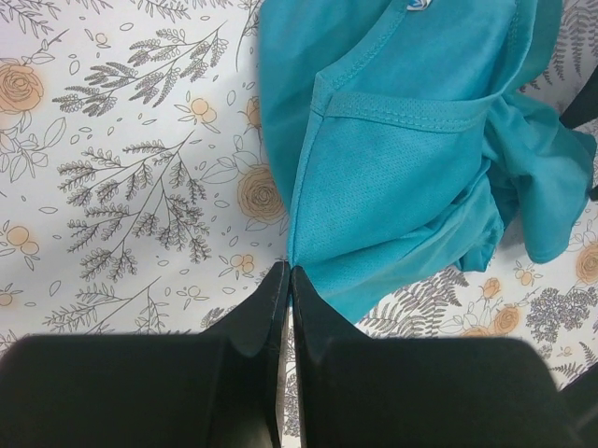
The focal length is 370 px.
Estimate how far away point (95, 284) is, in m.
0.241
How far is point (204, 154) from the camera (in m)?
0.243
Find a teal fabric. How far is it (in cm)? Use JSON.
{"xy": [407, 148], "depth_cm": 17.0}
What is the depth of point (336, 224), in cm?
16.6
